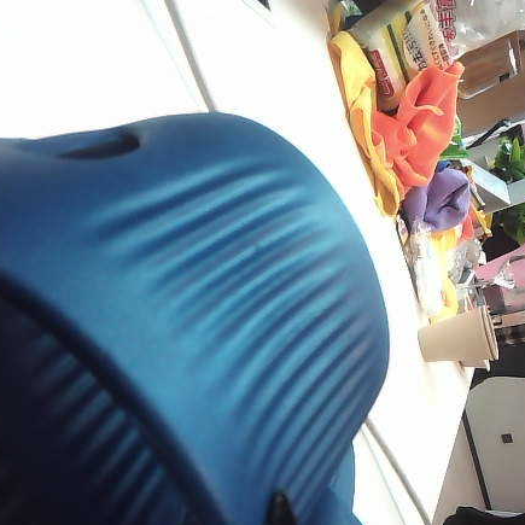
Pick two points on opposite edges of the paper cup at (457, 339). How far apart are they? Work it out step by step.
Actual span ≈ 6.2 cm
Edges: (453, 317), (461, 359)
Span in pixels = √((461 − 453)² + (359 − 317)²) = 43 px
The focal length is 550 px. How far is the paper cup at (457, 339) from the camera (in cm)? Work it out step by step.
Distance from the camera = focal length × actual span ÷ span in pixels = 550 × 6.2 ÷ 43 = 79.3 cm
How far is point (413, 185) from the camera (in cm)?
84.9
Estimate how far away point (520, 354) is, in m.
3.29
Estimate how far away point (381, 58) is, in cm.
73.4
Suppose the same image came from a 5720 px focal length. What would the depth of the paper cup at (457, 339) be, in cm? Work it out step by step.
Distance from the camera = focal length × actual span ÷ span in pixels = 5720 × 6.2 ÷ 43 = 824.7 cm
